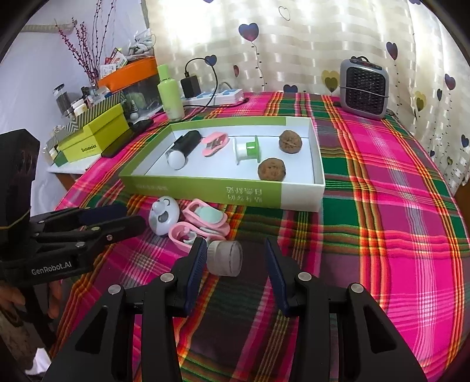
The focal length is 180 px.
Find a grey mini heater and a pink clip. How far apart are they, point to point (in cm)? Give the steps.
Grey mini heater: pixel (363, 80), depth ≈ 24.5 cm
Pink clip: pixel (216, 141), depth ≈ 25.6 cm
Difference in the image plane ≈ 34.0 cm
Depth difference = 25.6 − 24.5 = 1.1 cm
Straight-line distance = √(difference in the image plane² + depth difference²) = √(34.0² + 1.1²) = 34.0 cm
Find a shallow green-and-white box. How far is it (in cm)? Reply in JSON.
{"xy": [299, 186], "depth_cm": 14.3}
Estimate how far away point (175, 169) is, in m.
0.245
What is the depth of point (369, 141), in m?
0.234
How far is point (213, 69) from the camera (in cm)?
52.7
